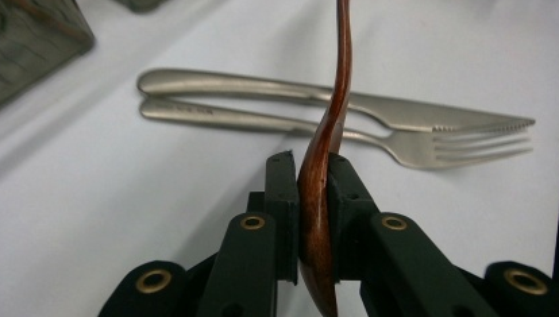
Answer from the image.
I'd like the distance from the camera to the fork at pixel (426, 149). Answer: Around 157 mm.
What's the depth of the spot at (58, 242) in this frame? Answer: Around 119 mm.
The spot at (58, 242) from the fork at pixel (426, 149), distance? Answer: Around 177 mm.
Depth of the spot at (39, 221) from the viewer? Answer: Around 122 mm.
